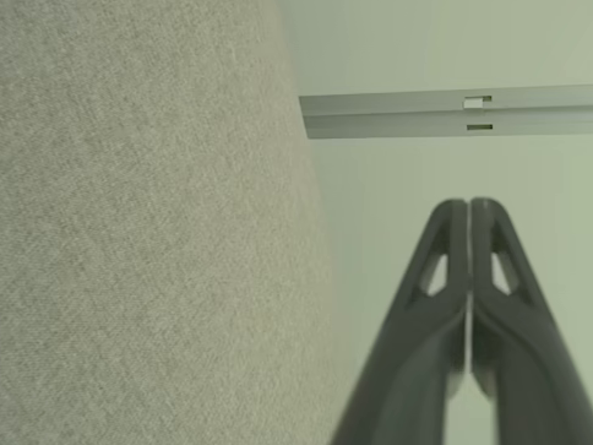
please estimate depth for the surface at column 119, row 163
24.4 cm

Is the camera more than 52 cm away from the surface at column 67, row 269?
no

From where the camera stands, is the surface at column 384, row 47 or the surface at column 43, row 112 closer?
the surface at column 43, row 112

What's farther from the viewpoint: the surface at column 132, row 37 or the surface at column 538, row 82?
the surface at column 538, row 82

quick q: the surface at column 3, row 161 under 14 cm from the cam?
no

